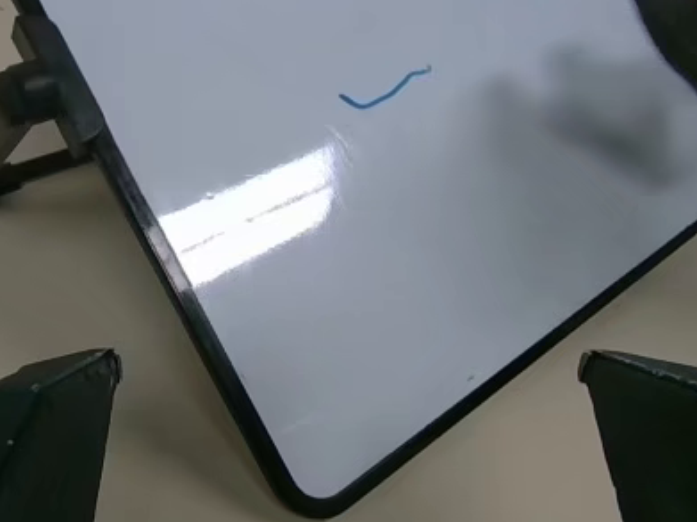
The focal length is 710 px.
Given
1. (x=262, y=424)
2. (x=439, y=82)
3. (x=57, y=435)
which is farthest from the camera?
(x=439, y=82)

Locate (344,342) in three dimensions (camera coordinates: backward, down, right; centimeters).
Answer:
(-19.6, 2.3, -0.1)

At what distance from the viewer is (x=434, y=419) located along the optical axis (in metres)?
0.20

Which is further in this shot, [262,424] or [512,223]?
[512,223]

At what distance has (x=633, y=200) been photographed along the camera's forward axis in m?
0.28

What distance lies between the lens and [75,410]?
8.2 cm

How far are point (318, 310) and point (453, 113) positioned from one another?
9.1 centimetres

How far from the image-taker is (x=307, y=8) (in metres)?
0.22

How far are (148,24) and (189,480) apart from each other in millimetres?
125

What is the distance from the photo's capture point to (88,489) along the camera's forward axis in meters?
0.09

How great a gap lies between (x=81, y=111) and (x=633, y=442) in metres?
0.14

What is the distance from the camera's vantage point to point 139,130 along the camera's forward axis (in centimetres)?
18.2

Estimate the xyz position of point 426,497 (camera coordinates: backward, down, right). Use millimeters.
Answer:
(-198, 68, 22)

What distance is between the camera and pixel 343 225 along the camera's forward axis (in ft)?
0.68

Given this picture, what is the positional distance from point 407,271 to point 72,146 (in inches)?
4.00

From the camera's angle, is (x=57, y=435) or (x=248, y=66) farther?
(x=248, y=66)

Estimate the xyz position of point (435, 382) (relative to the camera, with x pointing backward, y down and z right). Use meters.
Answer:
(-0.209, 0.036, 0.026)

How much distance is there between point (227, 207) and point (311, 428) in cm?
6.3

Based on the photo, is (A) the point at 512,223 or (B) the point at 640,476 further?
(A) the point at 512,223

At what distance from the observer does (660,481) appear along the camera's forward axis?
8.4 cm

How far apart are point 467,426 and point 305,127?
10.5 centimetres

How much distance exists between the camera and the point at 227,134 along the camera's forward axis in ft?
0.64

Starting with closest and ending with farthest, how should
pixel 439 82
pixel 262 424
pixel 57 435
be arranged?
pixel 57 435 < pixel 262 424 < pixel 439 82
